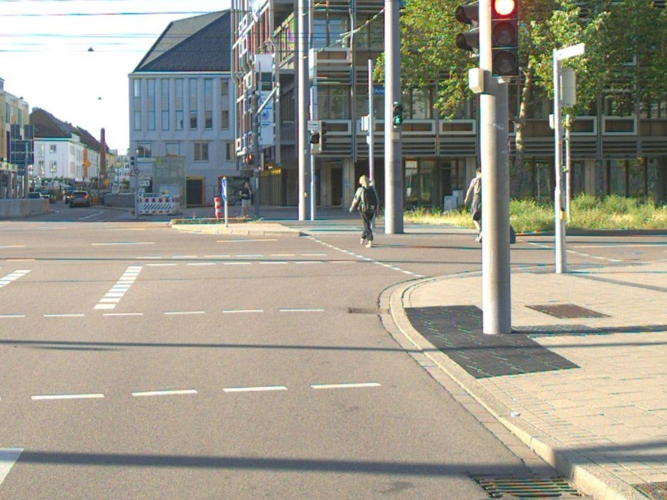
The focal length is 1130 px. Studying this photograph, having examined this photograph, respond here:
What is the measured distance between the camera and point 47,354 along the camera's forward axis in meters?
9.78

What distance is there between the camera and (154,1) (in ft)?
110

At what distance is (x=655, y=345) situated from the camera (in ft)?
33.5

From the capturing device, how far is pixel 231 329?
38.1ft

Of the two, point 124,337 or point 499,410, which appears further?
point 124,337

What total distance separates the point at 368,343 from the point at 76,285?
675 cm

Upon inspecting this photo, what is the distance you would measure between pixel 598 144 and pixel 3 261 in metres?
52.8

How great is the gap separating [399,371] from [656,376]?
6.40 ft

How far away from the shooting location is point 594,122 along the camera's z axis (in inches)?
2702

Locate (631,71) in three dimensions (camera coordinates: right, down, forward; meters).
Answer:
(15.78, -9.05, 60.57)

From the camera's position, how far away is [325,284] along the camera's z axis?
1678 cm

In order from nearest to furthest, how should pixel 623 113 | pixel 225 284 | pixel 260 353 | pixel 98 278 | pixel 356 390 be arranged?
pixel 356 390
pixel 260 353
pixel 225 284
pixel 98 278
pixel 623 113

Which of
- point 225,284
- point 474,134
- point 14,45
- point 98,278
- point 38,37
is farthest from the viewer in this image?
point 474,134

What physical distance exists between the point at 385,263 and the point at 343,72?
47096 mm

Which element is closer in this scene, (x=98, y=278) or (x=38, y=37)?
(x=98, y=278)

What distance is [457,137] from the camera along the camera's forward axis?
67.1 m

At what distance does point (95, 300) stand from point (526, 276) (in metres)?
7.03

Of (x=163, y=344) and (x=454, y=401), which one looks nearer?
(x=454, y=401)

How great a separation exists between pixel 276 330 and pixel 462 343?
6.16 feet

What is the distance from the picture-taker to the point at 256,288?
15864 mm

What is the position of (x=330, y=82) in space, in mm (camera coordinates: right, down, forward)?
(-189, -9281, 65457)

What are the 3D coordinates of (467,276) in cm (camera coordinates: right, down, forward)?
(213, 40, 1821)

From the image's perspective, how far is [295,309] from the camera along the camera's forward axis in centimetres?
1354
